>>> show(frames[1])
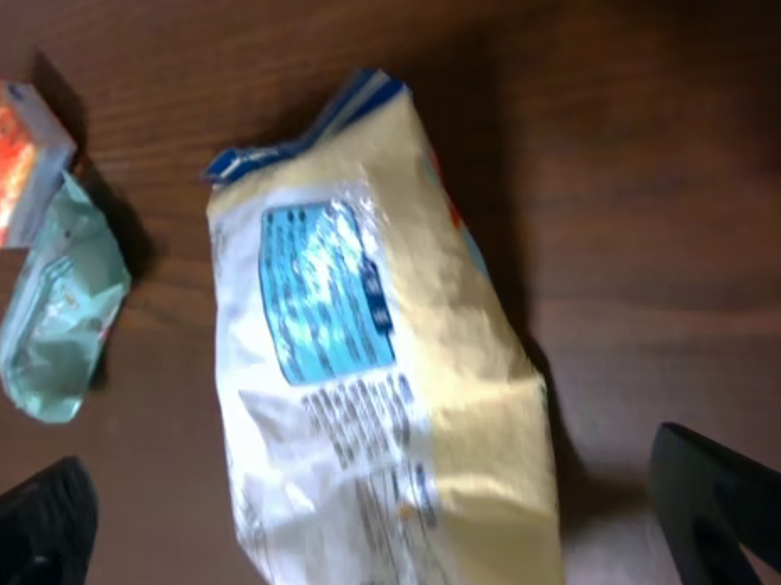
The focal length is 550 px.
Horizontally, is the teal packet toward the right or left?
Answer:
left
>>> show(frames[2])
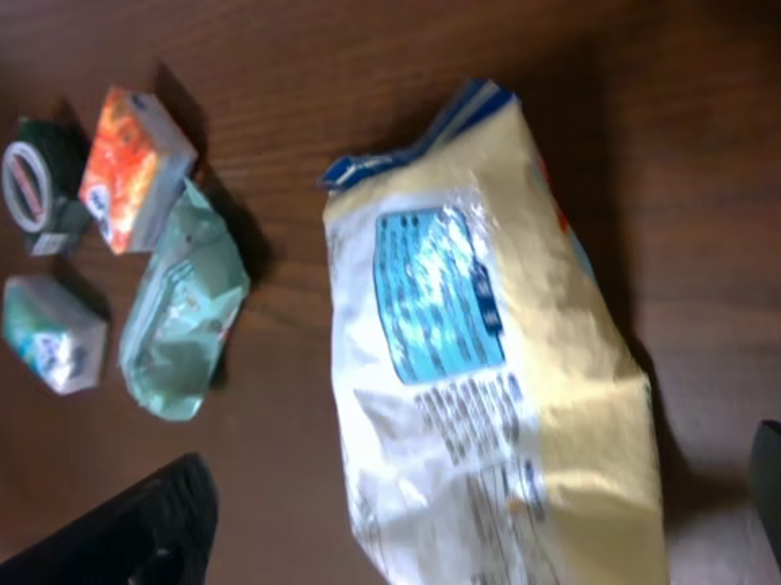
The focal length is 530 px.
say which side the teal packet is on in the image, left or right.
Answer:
left
